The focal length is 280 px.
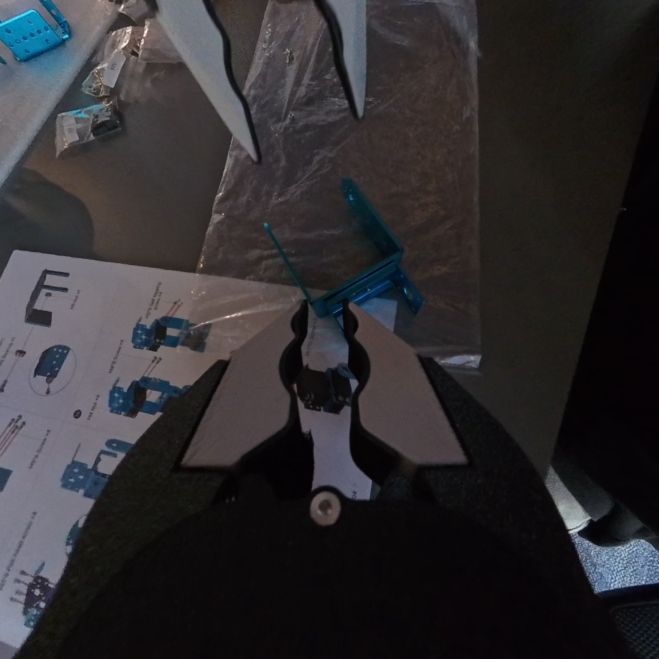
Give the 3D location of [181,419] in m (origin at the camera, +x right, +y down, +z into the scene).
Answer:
(-0.039, 0.024, 0.073)

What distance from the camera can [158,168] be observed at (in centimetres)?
21.4

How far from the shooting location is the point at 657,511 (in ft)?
0.564

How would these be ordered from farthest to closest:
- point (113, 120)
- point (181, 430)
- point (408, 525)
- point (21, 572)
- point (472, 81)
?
1. point (113, 120)
2. point (472, 81)
3. point (21, 572)
4. point (181, 430)
5. point (408, 525)

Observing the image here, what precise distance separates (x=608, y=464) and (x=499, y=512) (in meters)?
0.194

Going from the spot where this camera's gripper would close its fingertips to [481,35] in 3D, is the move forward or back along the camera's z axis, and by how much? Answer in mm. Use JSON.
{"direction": "forward", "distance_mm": 52}

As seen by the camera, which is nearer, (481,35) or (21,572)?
(21,572)

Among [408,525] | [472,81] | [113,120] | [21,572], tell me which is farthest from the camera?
[113,120]

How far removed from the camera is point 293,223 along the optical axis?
185mm

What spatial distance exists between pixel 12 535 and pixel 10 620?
3.8 cm

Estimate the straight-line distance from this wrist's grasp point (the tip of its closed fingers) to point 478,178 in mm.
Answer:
127

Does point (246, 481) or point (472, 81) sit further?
point (472, 81)

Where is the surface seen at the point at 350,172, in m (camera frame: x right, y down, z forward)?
(0.015, -0.108, 0.189)

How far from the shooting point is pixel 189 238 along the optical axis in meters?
0.193

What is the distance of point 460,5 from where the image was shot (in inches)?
8.45

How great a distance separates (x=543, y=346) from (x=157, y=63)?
1.220ft

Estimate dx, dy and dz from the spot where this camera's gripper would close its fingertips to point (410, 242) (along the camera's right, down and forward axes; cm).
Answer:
(5.0, -3.9, 1.8)

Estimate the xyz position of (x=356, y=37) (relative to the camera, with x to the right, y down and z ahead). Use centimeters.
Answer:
(1.3, -13.8, 13.1)

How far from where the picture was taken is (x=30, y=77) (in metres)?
0.256

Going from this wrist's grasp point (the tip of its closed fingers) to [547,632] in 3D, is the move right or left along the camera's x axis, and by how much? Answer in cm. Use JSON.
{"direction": "right", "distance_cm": 3.0}

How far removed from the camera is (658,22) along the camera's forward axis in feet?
0.614

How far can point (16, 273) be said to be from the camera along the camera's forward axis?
205 millimetres

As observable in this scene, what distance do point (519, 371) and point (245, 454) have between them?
143 millimetres

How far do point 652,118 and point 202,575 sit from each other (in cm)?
29.8

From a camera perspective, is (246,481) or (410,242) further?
(410,242)

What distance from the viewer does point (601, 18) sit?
0.194 metres

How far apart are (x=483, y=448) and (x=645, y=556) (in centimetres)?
111.7
